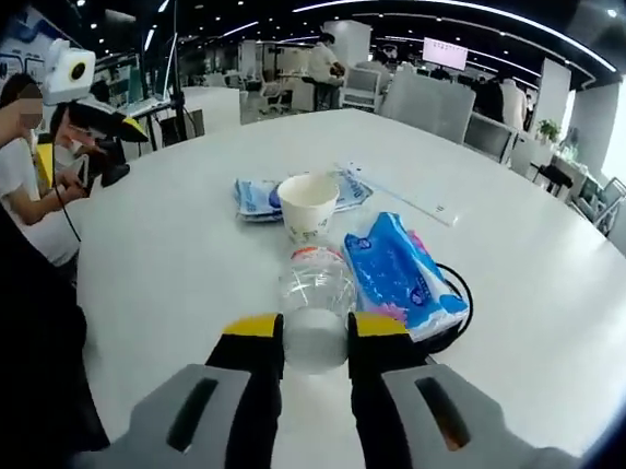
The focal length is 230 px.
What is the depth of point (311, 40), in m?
4.758
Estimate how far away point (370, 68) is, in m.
2.526
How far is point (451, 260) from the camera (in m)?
0.299
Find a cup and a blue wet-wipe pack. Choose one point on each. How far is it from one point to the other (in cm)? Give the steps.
Cup: at (309, 195), depth ~ 30.2 cm
Blue wet-wipe pack: at (402, 285), depth ~ 20.0 cm
Offset across the image ~ 12.9 cm
Depth offset = 30.2 - 20.0 = 10.2 cm
Straight-line distance = sqrt(offset across the image**2 + depth offset**2) = sqrt(12.9**2 + 10.2**2) = 16.4 cm
